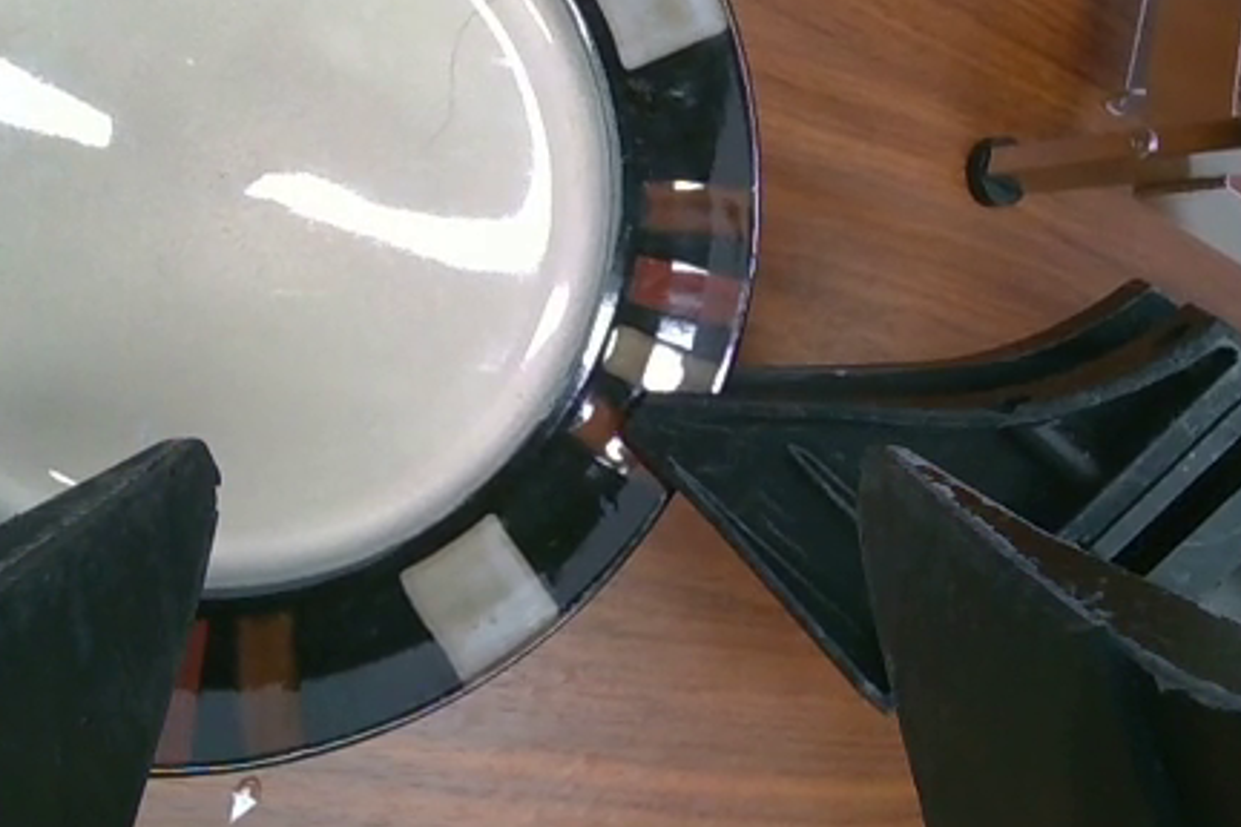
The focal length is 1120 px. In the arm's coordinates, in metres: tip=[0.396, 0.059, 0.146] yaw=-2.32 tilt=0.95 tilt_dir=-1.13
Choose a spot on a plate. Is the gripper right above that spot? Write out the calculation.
Plate: at (196, 38)
Going straight down, the gripper lands at: (340, 401)
Gap right in the picture: about -0.030 m
Gap up in the picture: about 0.072 m
Picture right, in the arm's axes = (cos(yaw), sin(yaw)) = (cos(-2.32), sin(-2.32)) = (-0.681, -0.732)
Picture up, in the arm's axes = (-sin(yaw), cos(yaw)) = (0.732, -0.681)
Move = gap right * picture right + gap up * picture up = -0.030 * (-0.681, -0.732) + 0.072 * (0.732, -0.681) = (0.073, -0.027) m
Target = tip + move = (0.396, 0.059) + (0.073, -0.027) = (0.469, 0.032) m
Length of the move = sqrt(0.073^2 + (-0.027)^2) = 0.078 m
Lined up (within 0.02 m)? 0.078 >= 0.02, so no
